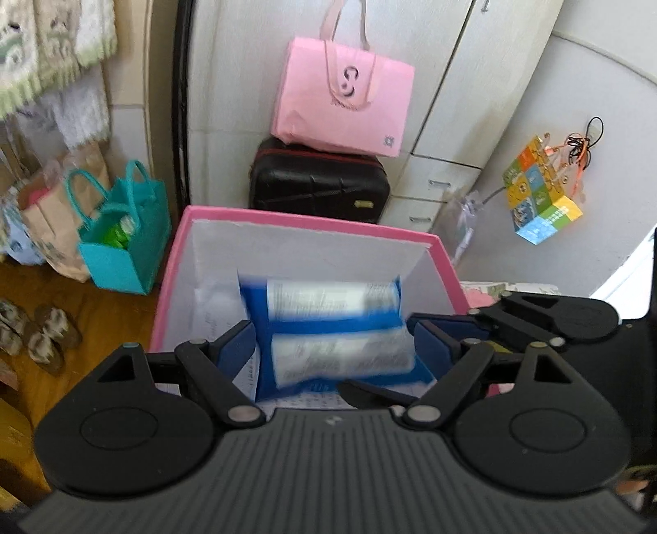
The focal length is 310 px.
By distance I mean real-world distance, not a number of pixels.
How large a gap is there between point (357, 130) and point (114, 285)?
779 mm

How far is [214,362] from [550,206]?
856 millimetres

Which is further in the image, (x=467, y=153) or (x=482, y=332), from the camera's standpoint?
(x=467, y=153)

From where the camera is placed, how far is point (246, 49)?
2.051ft

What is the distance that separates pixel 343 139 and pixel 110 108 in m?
0.77

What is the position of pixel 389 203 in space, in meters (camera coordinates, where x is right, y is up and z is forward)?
(0.219, 0.192, 1.143)

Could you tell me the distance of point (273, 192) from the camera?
0.72 metres

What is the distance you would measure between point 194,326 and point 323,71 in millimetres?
642

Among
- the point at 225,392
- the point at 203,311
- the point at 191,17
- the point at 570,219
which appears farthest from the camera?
the point at 570,219

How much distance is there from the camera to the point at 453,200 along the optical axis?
3.771 ft

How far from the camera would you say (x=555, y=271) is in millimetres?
740

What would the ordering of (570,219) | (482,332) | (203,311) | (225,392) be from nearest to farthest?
(225,392) < (482,332) < (203,311) < (570,219)

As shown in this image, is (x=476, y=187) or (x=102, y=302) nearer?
(x=102, y=302)

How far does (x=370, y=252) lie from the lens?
0.26 meters

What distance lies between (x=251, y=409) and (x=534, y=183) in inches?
36.87

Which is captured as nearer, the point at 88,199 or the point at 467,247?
the point at 88,199

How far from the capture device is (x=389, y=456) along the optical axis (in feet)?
0.15

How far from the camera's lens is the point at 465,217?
3.633 ft

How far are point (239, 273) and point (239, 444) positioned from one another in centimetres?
21.8

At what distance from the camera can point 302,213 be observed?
778 millimetres

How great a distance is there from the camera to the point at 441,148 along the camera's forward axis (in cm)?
98.0

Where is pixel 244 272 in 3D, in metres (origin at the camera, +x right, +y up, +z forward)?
(-0.076, -0.016, 0.259)

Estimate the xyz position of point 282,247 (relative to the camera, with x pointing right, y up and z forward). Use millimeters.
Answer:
(-39, 6, 242)
